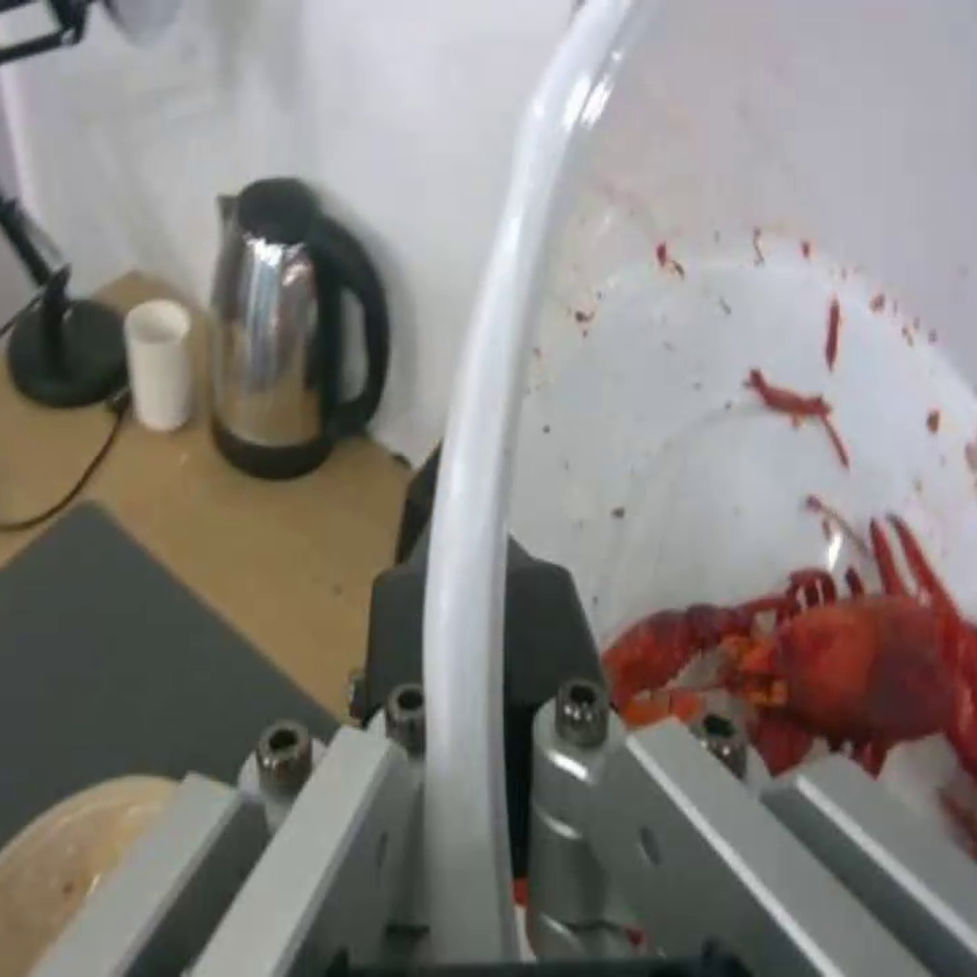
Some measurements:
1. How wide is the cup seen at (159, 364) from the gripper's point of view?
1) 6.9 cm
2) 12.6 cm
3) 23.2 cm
1
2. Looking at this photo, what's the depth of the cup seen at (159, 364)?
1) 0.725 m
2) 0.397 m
1
